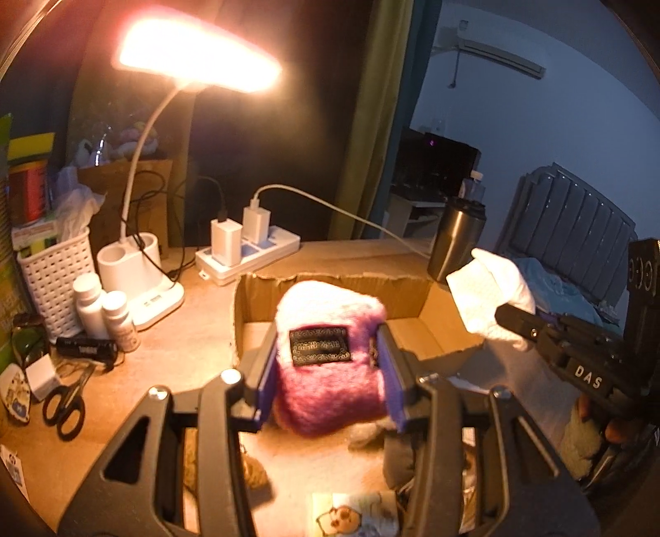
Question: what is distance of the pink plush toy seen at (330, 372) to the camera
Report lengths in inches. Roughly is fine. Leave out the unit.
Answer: 4

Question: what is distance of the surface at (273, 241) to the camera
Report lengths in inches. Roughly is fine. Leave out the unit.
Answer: 17

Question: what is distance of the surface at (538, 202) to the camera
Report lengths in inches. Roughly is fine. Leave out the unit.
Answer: 57

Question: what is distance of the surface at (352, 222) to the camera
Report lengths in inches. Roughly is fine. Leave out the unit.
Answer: 41

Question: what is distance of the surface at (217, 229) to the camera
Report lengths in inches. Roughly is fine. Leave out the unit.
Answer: 13

